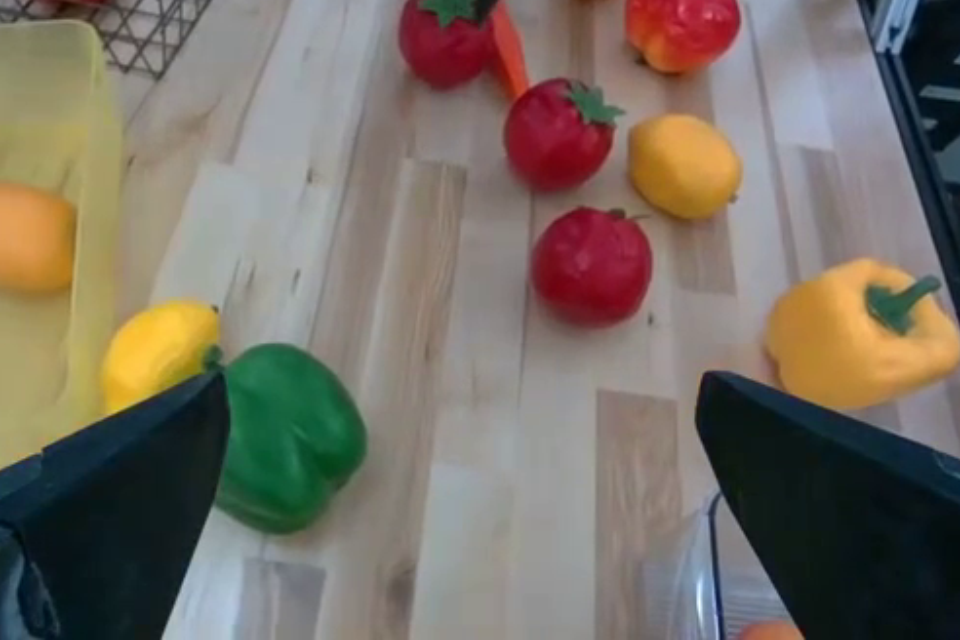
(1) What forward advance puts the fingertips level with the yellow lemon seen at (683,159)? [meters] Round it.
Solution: 0.29
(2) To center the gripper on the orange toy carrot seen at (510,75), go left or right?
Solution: right
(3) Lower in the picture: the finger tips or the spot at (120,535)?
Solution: the spot at (120,535)
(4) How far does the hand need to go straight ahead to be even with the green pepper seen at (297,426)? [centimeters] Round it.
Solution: 14
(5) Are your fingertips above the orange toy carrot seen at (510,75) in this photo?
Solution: no
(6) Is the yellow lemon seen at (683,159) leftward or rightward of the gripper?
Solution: right
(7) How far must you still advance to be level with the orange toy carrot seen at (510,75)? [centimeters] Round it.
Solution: 38
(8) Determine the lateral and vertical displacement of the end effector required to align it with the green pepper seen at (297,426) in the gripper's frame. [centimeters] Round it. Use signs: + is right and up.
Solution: (-6, -9)
